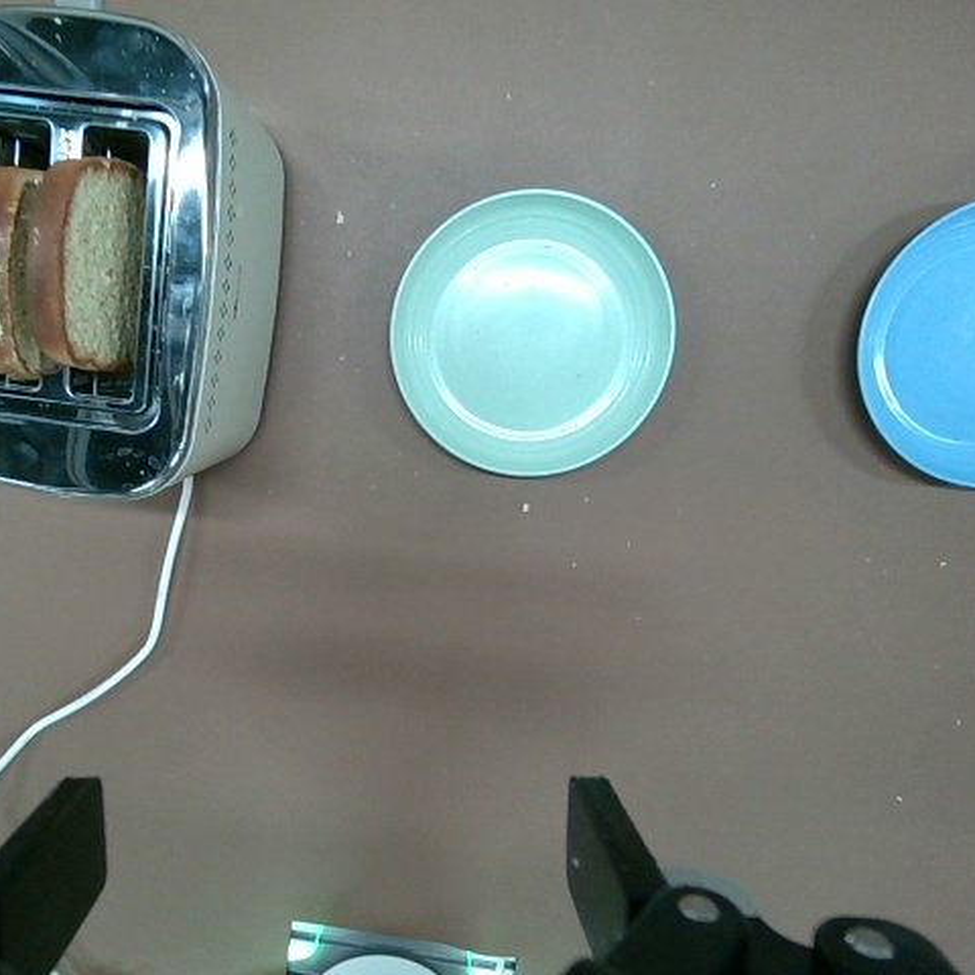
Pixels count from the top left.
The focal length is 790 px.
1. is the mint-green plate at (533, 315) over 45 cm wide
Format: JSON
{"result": false}
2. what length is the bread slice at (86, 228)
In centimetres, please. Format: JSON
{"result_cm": 10.1}
